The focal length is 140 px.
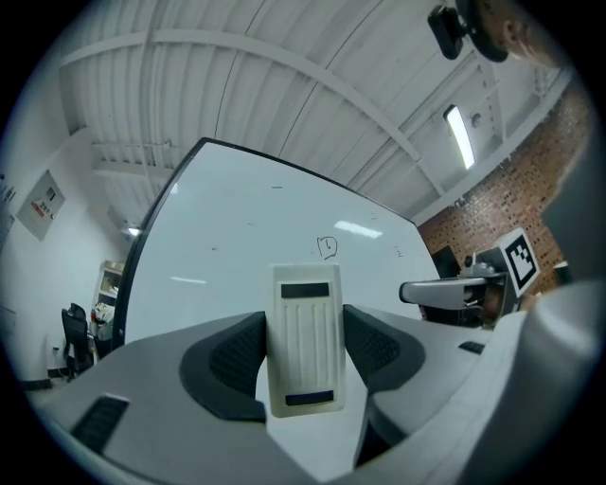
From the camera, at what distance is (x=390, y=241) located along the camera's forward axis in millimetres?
503

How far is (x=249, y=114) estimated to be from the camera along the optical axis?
1053mm

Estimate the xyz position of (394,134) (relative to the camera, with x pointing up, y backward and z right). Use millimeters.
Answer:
(1160, -1197, 982)

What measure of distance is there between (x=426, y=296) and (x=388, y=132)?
5.842 feet

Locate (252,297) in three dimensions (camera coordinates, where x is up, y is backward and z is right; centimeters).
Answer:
(-8.2, -19.2, -7.5)

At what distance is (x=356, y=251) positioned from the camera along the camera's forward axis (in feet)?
1.194

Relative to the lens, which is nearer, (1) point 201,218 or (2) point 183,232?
(2) point 183,232

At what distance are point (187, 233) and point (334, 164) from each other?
73.27 inches

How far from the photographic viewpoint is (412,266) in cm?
50.3

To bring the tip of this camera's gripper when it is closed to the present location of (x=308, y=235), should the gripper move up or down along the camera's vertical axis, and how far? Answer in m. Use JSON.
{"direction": "up", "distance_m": 0.066}

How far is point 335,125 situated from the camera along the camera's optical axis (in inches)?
48.86

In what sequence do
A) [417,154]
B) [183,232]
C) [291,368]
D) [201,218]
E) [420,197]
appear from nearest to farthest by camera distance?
1. [291,368]
2. [183,232]
3. [201,218]
4. [417,154]
5. [420,197]

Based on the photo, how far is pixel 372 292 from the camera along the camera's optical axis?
314 mm

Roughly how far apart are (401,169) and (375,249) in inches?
84.13

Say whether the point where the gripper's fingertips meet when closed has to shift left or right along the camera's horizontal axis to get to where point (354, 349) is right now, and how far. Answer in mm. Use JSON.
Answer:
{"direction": "right", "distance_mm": 23}

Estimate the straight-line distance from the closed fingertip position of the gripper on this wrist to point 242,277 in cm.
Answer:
13.5

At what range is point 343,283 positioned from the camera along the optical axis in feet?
0.938

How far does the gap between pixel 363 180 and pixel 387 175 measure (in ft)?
1.326

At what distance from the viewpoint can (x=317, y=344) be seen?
7.7 centimetres

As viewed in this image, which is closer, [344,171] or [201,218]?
[201,218]

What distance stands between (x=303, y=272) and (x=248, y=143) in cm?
173.7

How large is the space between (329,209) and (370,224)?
0.188 meters

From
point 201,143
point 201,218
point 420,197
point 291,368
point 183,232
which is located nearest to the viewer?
point 291,368

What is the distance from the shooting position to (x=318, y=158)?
1586mm

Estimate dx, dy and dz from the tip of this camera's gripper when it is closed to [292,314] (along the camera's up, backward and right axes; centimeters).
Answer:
(0.9, 2.9, -1.5)

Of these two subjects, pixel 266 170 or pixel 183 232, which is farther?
pixel 266 170

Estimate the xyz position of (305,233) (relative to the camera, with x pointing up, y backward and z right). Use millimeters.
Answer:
(16, -308, 2)
